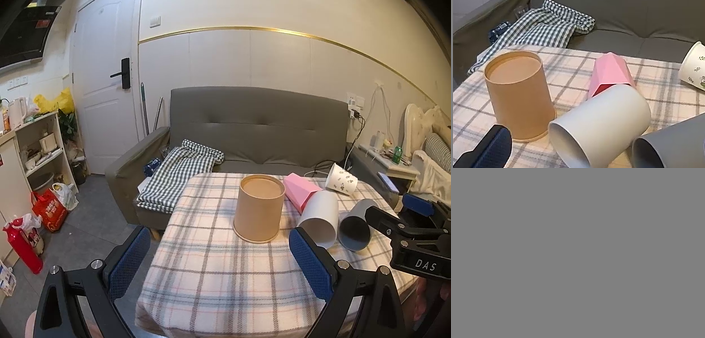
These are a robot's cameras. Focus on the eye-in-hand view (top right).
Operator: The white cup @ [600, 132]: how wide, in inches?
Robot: About 2.6 in across.
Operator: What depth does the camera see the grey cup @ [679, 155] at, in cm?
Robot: Its depth is about 18.3 cm.
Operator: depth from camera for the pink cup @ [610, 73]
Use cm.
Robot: It's about 30.0 cm away.
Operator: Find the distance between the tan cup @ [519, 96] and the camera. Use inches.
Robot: 9.5 in from the camera.
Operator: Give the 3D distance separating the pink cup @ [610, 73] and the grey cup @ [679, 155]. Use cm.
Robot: The distance is about 14.6 cm.
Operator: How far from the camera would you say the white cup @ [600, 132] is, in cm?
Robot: The white cup @ [600, 132] sits about 21.2 cm away.
